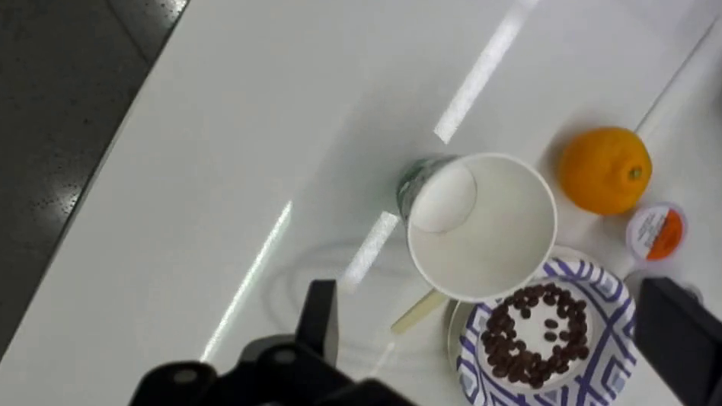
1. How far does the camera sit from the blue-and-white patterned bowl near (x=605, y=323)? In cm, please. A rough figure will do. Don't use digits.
forty-five centimetres
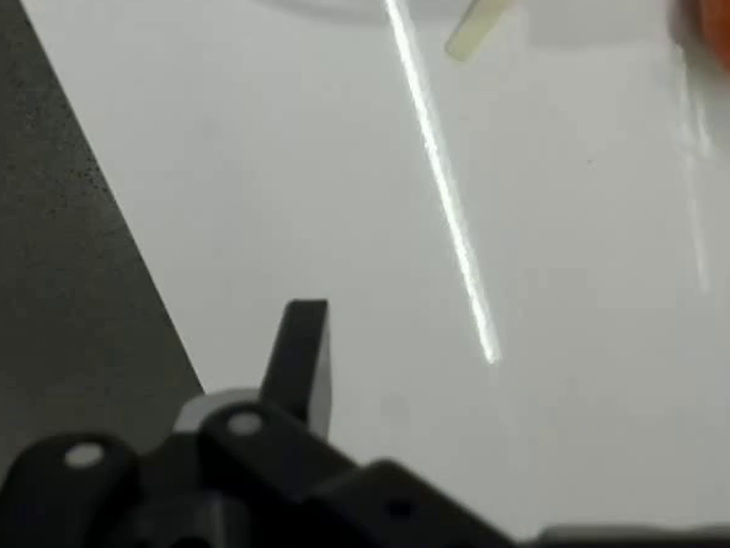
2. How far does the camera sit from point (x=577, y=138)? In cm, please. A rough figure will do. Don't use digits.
forty centimetres
